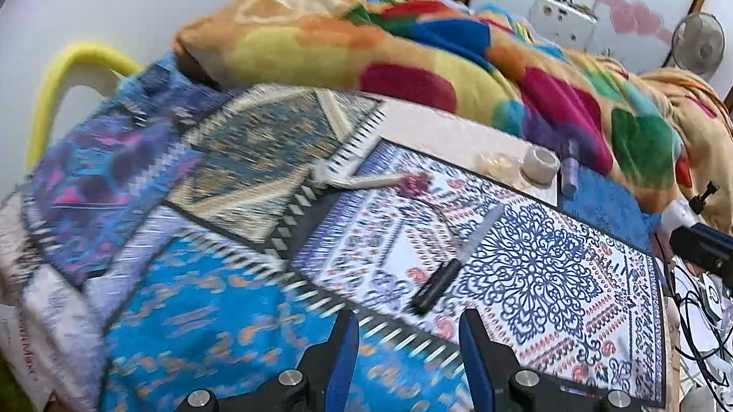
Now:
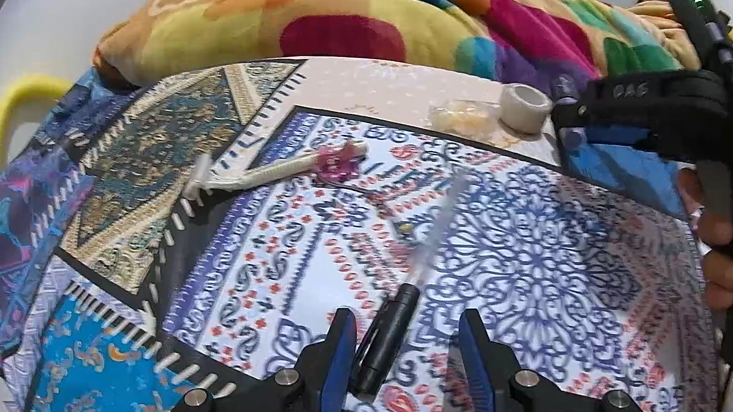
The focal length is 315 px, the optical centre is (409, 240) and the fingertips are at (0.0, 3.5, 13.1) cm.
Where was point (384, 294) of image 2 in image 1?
[440, 264]
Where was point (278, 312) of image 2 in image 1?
[375, 265]
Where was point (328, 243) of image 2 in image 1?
[407, 231]
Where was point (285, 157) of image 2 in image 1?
[377, 173]
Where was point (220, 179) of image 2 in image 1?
[334, 179]
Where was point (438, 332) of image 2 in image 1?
[470, 290]
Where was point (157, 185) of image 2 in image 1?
[272, 172]
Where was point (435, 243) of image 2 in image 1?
[472, 241]
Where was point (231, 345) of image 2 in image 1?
[342, 281]
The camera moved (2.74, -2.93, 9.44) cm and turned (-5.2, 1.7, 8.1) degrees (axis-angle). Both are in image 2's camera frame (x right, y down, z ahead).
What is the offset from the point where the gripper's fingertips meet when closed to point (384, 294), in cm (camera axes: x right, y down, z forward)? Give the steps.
In image 1: (440, 264)
Lens distortion: small
Corrected for the turn = (440, 264) rotated by (5.2, -1.7, -8.1) degrees = (432, 232)
Disparity in y = 232 − 294 = -62 px
Pixels from centre = 232 − 240 = -8 px
Depth = (focal length × move down − pixels from centre × move ahead) / disparity = (315 × (-2.93) − (-8) × 9.44) / (-62) = (-922.95 − (-75.52)) / (-62) = -847.43 / (-62) = 13.7 cm
Right of the camera = (x − centre x) × depth / focal length = (384 − 409) × 13.7 / 315 = -1.1 cm
Down from the camera = (y − centre y) × depth / focal length = (294 − 240) × 13.7 / 315 = 2.3 cm
Offset = (right, down, depth) − fingertips = (-1.1, 2.3, 13.7) − (0.0, 3.5, 13.1) = (-1.1, -1.2, 0.6) cm
If I closed now, would that point be between the fingertips? maybe
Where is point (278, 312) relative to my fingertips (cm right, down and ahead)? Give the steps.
In image 1: (375, 265)
Lens distortion: too large to triangulate
Depth by eye ≈ 12.4 cm
Right of the camera ≈ -5.6 cm
Down from the camera ≈ 3.1 cm
Offset = (right, down, depth) − fingertips = (-5.6, 3.1, 12.4) − (0.0, 3.5, 13.1) = (-5.6, -0.4, -0.7) cm
If I closed now, would that point be between the fingertips? no
